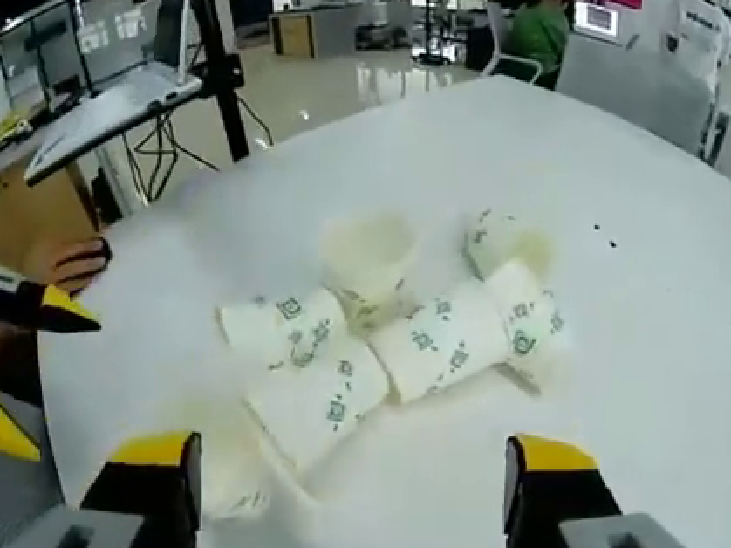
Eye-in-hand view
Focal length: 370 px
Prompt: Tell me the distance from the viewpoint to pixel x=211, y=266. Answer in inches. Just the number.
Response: 14.7

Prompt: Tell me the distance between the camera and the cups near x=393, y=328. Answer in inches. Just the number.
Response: 9.5

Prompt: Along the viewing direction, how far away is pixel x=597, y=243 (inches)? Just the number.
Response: 14.9

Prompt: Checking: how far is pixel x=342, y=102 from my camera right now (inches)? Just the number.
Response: 115.4

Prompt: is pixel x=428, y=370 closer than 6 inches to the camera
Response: no

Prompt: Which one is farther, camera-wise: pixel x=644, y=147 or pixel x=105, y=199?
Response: pixel x=105, y=199

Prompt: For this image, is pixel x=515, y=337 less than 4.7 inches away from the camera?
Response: no

